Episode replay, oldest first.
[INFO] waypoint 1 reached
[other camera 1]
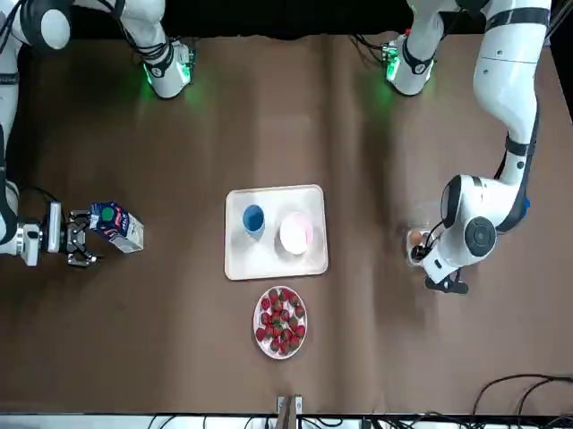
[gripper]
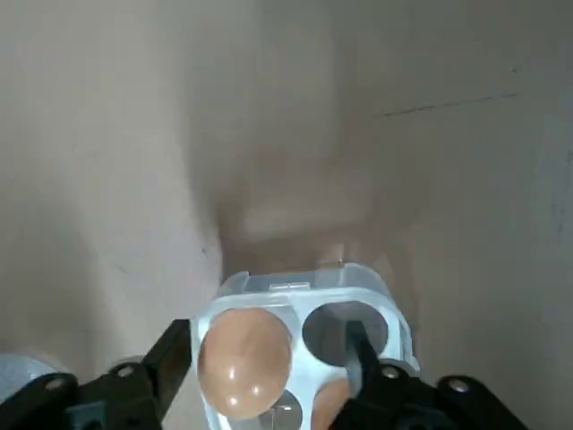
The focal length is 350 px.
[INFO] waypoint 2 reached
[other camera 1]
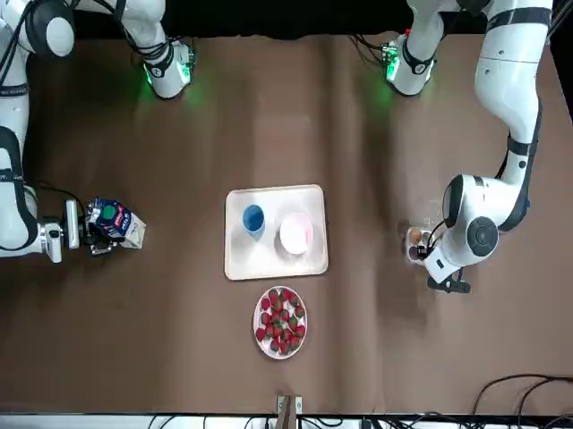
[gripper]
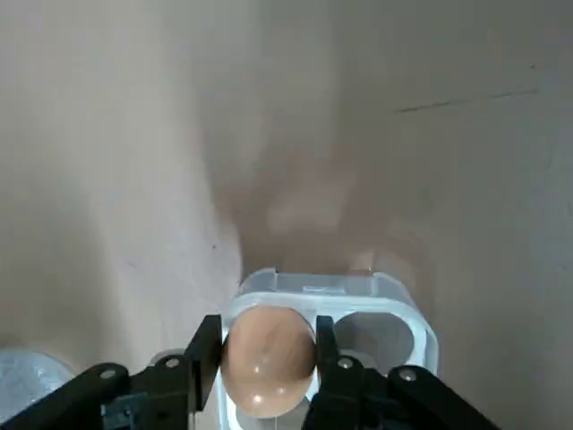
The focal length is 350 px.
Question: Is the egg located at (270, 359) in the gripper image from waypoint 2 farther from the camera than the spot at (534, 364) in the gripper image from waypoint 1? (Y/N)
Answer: N

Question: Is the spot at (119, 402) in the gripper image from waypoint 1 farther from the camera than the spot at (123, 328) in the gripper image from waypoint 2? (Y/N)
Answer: N

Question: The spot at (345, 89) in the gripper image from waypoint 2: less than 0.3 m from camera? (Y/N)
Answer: Y

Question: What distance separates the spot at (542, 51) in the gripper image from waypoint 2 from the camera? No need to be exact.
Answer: 0.15 m

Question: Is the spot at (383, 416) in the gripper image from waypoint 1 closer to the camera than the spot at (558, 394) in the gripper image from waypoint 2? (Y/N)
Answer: Y

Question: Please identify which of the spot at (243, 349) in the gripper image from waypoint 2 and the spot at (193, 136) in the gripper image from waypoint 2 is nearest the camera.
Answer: the spot at (243, 349) in the gripper image from waypoint 2

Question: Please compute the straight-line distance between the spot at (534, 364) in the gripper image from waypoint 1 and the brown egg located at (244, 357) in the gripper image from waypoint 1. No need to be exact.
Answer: 0.17 m

